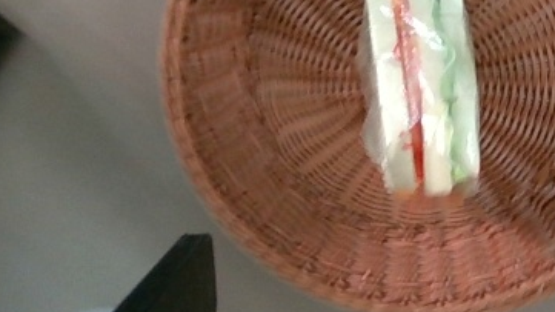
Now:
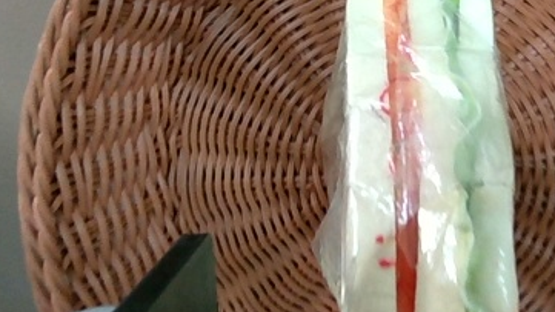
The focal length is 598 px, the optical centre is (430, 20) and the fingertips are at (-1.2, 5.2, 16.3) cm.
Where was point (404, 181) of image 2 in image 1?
[413, 100]
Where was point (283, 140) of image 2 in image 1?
[330, 69]
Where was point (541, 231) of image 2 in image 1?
[508, 113]
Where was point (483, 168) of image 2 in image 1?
[458, 88]
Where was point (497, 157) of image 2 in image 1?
[466, 81]
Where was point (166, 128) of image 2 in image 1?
[248, 65]
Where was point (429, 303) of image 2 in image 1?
[431, 165]
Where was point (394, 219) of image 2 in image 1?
[409, 122]
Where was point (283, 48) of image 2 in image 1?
[323, 7]
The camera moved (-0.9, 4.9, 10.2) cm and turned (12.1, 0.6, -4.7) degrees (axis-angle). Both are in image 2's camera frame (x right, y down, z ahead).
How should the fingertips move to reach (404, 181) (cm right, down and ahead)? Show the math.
In image 1: (413, 100)
Lens distortion: small
Without the rotation = (413, 100) rotated by (-12.1, -0.6, 4.7) degrees = (393, 232)
Parallax in y = 232 − 181 = 51 px
Pixels from centre = 232 − 20 = 212 px
Depth = (focal length × move down − pixels from centre × move ahead) ÷ parallax = (598 × 4.9 − 212 × 10.2) ÷ 51 = (2930.2 − 2162.4) ÷ 51 = 767.8 ÷ 51 = 15.1 cm
Right of the camera = (x − centre x) × depth ÷ focal length = (404 − 430) × 15.1 ÷ 598 = -0.7 cm
Down from the camera = (y − centre y) × depth ÷ focal length = (181 − 20) × 15.1 ÷ 598 = 4.1 cm
Offset = (right, down, depth) − fingertips = (-0.7, 4.1, 15.1) − (-1.2, 5.2, 16.3) = (0.5, -1.1, -1.2) cm
Between the fingers? maybe
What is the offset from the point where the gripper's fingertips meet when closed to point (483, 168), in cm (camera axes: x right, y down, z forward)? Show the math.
In image 1: (458, 88)
Lens distortion: small
Without the rotation = (458, 88) rotated by (-12.1, -0.6, 4.7) degrees = (442, 223)
Parallax in y = 223 − 168 = 55 px
Pixels from centre = 223 − 20 = 203 px
Depth = (focal length × move down − pixels from centre × move ahead) ÷ parallax = (598 × 4.9 − 203 × 10.2) ÷ 55 = (2930.2 − 2070.6) ÷ 55 = 859.6 ÷ 55 = 15.6 cm
Right of the camera = (x − centre x) × depth ÷ focal length = (483 − 430) × 15.6 ÷ 598 = 1.4 cm
Down from the camera = (y − centre y) × depth ÷ focal length = (168 − 20) × 15.6 ÷ 598 = 3.9 cm
Offset = (right, down, depth) − fingertips = (1.4, 3.9, 15.6) − (-1.2, 5.2, 16.3) = (2.6, -1.3, -0.7) cm
Between the fingers? maybe
